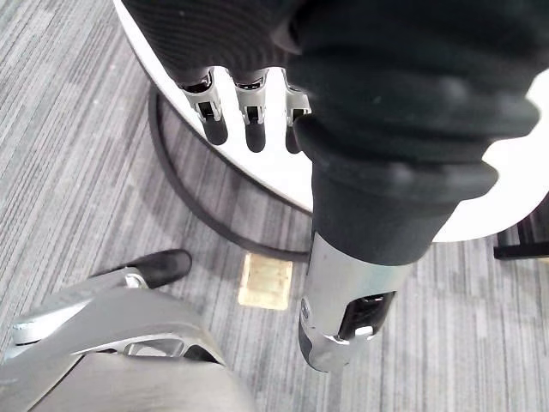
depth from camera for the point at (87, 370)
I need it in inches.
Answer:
The camera is 5.7 in from the point at (87, 370).
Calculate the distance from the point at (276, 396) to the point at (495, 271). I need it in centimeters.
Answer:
69.1 cm
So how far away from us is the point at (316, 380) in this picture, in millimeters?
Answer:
556 mm, roughly.
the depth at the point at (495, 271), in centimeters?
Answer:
Approximately 74.6 cm.
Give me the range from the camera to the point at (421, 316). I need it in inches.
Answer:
Close to 25.8 in.
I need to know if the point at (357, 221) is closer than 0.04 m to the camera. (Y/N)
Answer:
N.
